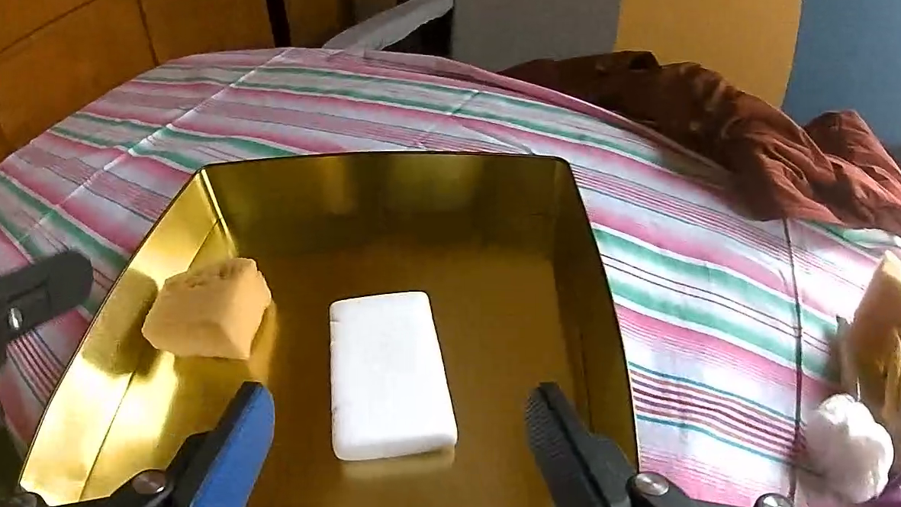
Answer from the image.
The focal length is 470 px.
Which side edge of the image is the tan rough-topped soap block at (207, 308) not nearer to than the white smooth rectangular soap bar, left or right?
Answer:
Right.
Going straight to the tan rough-topped soap block at (207, 308) from the white smooth rectangular soap bar, does the wrist move toward the image's left or right side?
Answer:
Left.
